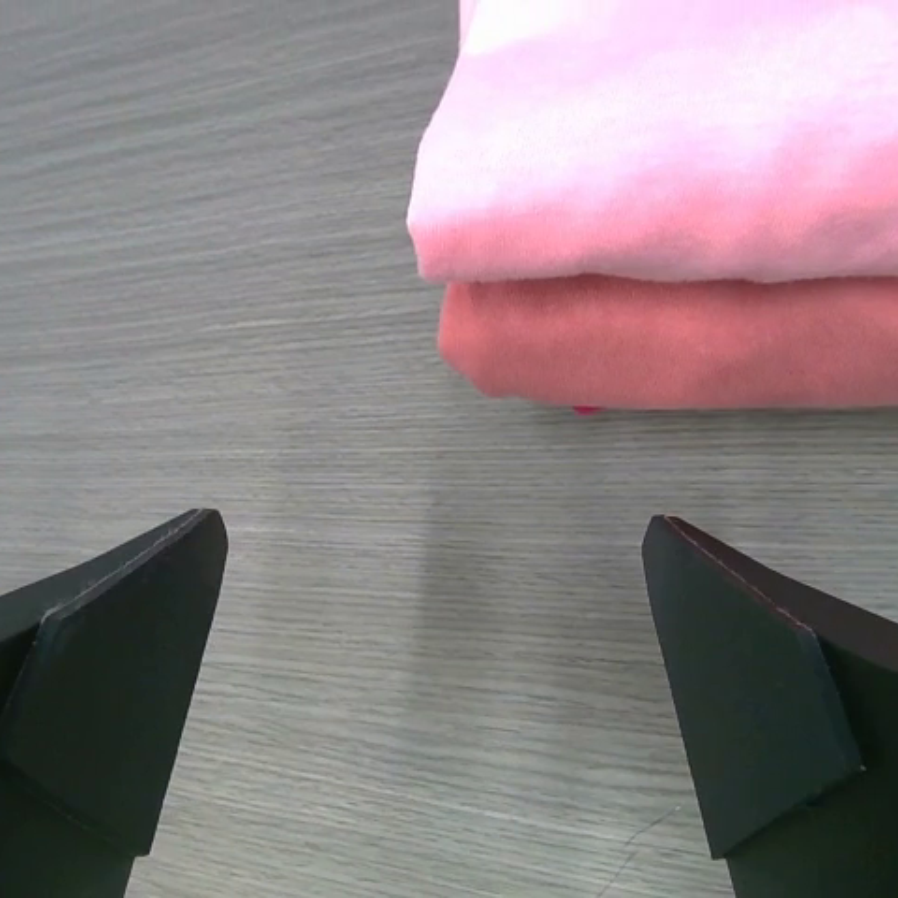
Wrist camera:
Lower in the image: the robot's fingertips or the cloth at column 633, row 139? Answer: The robot's fingertips
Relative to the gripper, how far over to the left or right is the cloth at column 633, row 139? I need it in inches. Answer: Right by 1.4 in
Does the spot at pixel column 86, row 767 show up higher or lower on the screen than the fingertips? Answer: Lower
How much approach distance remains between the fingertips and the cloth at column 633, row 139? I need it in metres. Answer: Roughly 0.040 m
